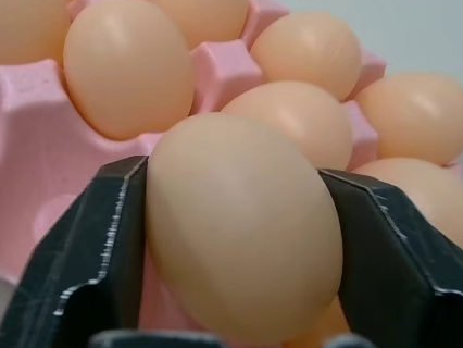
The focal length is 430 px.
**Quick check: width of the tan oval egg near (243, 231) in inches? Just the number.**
1.4

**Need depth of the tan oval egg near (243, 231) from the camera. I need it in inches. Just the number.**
2.9

